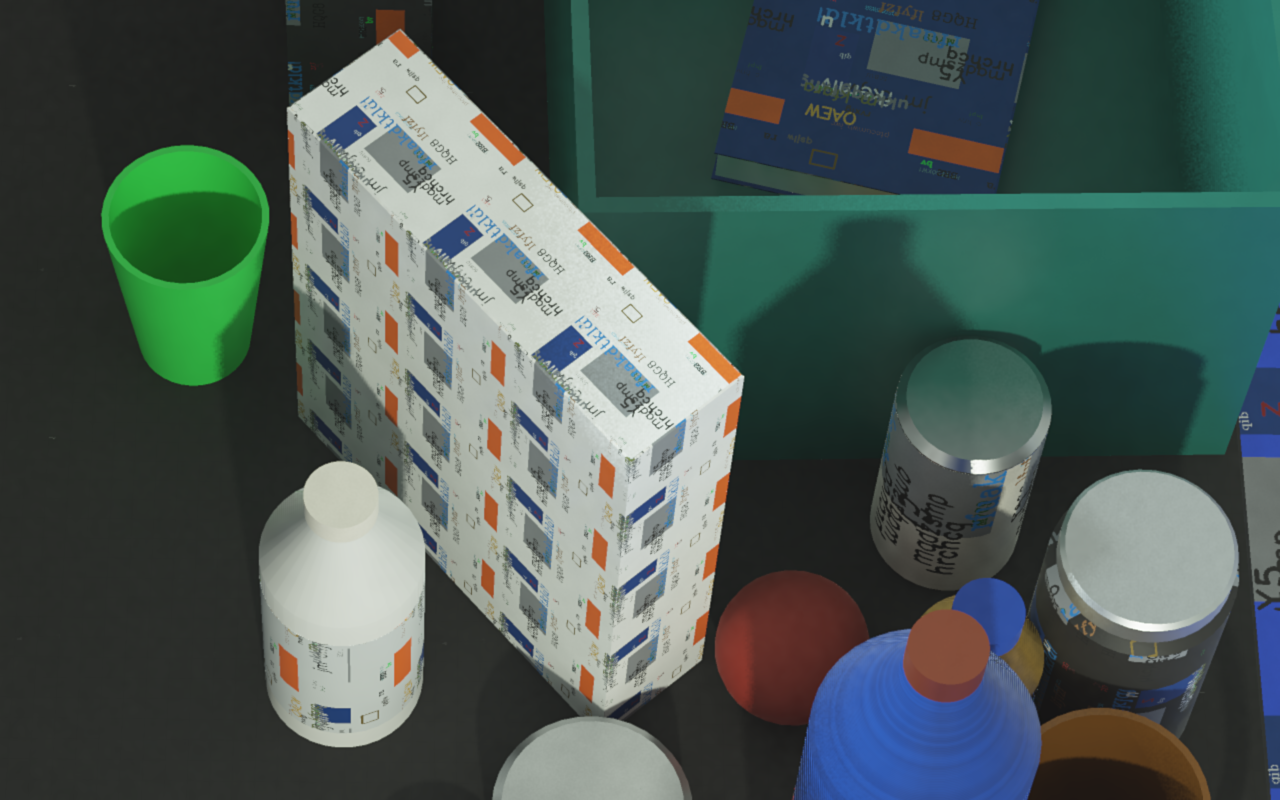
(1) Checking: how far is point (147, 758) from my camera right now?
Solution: Around 1.91 m.
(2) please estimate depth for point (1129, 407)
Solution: Around 1.96 m.
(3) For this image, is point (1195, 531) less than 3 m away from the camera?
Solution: Yes.
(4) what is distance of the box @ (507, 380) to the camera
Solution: Around 1.75 m.
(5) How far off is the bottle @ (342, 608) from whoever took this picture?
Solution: Around 1.80 m.
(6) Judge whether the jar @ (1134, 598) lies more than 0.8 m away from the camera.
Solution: Yes.
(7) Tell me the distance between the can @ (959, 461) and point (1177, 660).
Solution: Around 0.12 m.
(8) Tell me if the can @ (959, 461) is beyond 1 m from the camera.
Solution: Yes.
